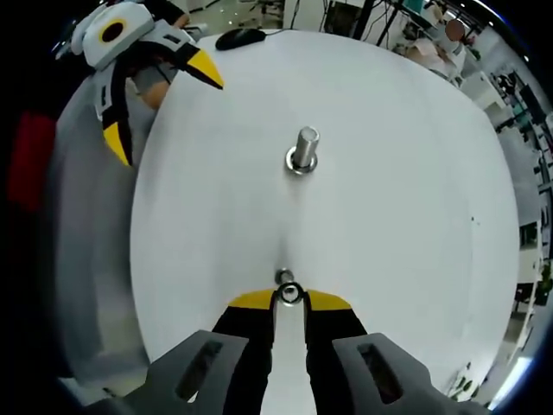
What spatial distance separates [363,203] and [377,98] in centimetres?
20.6

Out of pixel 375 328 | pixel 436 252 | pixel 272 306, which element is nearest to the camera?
pixel 272 306

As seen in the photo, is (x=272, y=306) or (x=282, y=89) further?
(x=282, y=89)

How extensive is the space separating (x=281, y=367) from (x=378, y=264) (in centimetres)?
17.9

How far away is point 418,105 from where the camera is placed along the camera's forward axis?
0.257 metres

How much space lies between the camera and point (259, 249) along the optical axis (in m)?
0.195

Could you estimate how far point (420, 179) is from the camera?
221mm

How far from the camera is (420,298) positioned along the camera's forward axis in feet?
0.617

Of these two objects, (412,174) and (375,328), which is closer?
(375,328)

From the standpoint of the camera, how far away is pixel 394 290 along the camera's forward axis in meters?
0.190

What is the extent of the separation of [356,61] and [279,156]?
0.304 meters

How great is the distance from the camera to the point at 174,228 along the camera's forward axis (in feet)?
0.639

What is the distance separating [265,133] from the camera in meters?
0.221

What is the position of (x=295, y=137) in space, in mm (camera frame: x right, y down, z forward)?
(16, -94, 222)

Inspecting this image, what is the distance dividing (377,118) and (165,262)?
365mm

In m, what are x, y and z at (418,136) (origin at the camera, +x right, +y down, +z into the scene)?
(0.241, -0.133, 0.238)

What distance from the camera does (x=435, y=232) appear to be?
207mm

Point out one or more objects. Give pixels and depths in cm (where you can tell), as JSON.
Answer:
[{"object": "small washer", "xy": [291, 293], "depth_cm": 13.0}, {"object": "black mouse", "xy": [240, 36]}]
